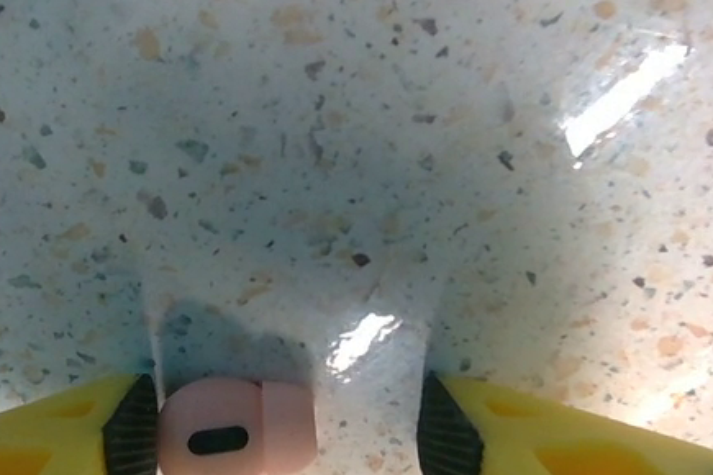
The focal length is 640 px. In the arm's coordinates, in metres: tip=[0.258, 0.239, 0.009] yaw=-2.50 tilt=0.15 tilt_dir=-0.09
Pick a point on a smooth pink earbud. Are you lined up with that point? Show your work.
Smooth pink earbud: pixel (231, 433)
Where the gripper would land: (288, 408)
Error right in the picture ≈ -0.006 m
Error up in the picture ≈ 0.003 m
Picture right, in the arm's axes = (cos(yaw), sin(yaw)) = (cos(-2.50), sin(-2.50)) = (-0.801, -0.598)
Picture up, in the arm's axes = (-sin(yaw), cos(yaw)) = (0.598, -0.801)
Move = error right × picture right + error up × picture up = -0.006 × (-0.801, -0.598) + 0.003 × (0.598, -0.801) = (0.007, 0.001) m
Target = tip + move = (0.258, 0.239) + (0.007, 0.001) = (0.265, 0.240) m
Distance to move = √(0.007² + 0.001²) = 0.007 m
Lined up (within 0.02 m)? 0.007 < 0.02, so yes
